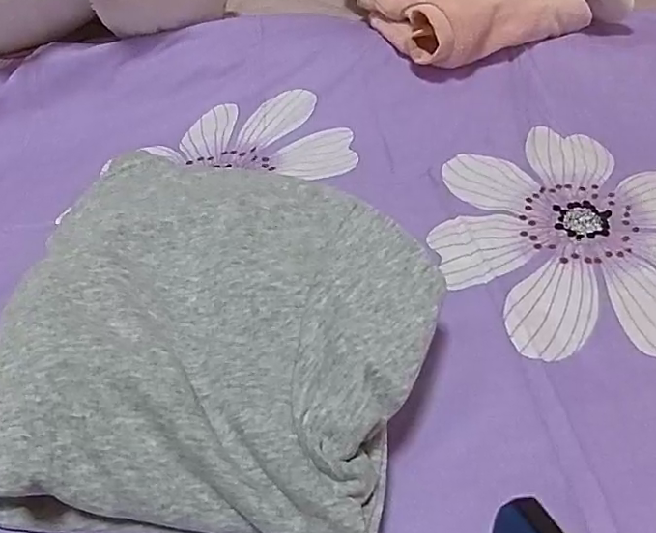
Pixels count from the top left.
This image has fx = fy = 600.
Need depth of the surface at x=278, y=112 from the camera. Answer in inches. 21.3
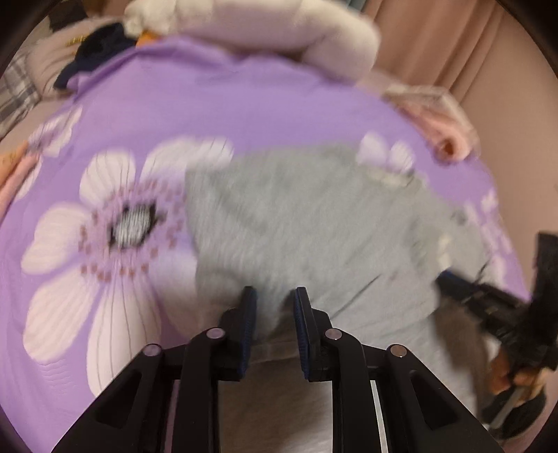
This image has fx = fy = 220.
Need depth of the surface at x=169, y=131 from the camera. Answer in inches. 8.4
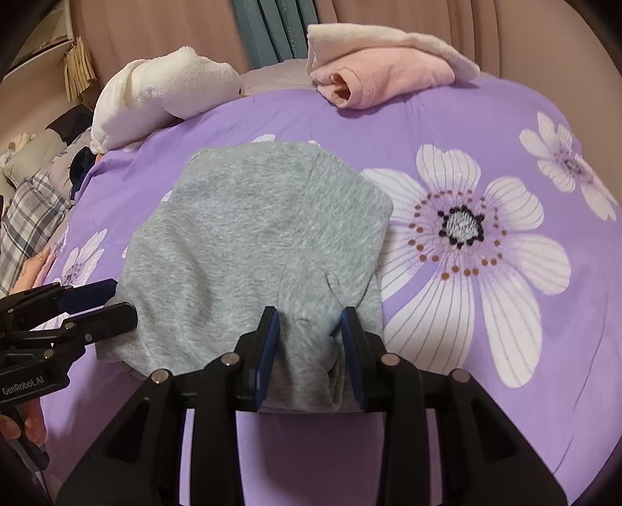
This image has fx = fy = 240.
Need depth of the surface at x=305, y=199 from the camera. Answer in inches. 6.5
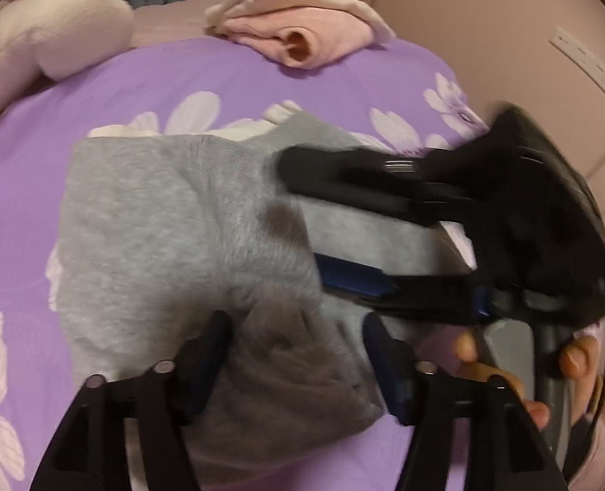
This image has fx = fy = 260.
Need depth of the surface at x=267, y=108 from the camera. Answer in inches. 10.7
